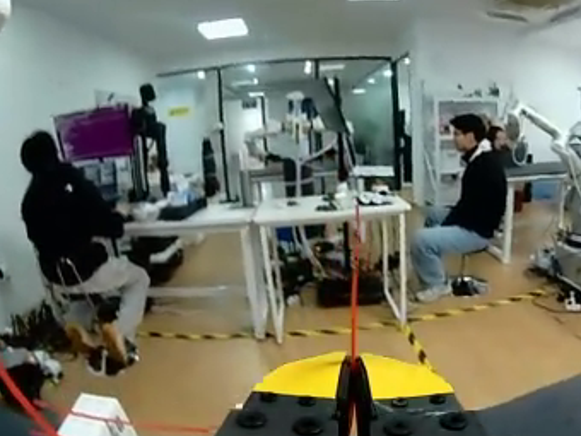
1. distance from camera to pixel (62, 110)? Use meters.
3.032 m
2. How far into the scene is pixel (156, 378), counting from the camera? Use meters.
1.715 m
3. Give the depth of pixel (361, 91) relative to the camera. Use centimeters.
575.9 cm
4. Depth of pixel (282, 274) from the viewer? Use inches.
111.3 in
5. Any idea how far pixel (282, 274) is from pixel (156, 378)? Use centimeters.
136.9 cm
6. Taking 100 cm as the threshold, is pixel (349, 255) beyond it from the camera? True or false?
True
